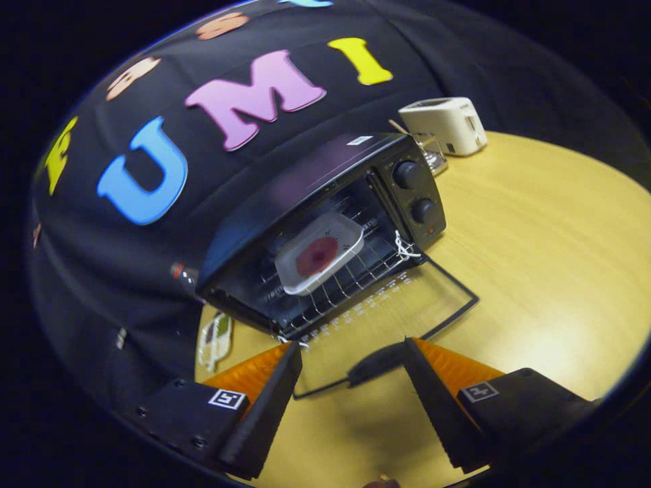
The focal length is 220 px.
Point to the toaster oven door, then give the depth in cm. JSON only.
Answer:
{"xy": [385, 318], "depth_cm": 27.3}

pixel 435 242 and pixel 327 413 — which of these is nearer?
pixel 327 413

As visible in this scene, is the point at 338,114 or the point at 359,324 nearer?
the point at 359,324

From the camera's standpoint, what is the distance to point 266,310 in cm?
29.9

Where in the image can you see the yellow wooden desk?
(555, 271)

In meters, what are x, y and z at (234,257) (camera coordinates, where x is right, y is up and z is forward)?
(-0.100, -0.016, 0.229)

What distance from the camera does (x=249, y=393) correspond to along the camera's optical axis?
0.076 metres

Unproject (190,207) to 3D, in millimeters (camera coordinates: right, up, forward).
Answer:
(-404, 125, 564)

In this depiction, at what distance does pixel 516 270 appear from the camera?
20.2cm

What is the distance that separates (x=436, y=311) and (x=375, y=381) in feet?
0.415

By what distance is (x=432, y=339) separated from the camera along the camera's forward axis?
217mm

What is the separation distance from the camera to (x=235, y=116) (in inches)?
19.68

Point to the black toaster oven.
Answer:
(318,224)

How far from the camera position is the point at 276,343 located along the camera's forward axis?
35.3 cm

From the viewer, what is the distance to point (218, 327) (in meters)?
0.469

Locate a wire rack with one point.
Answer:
[345, 278]

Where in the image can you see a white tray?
[321, 252]

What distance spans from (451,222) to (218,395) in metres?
0.381

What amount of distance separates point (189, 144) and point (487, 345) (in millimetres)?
804

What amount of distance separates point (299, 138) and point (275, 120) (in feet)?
0.322

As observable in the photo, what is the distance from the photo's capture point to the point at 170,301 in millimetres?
636

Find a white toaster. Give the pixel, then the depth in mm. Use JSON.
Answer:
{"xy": [447, 125], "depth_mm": 364}

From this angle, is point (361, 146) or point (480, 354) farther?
point (361, 146)
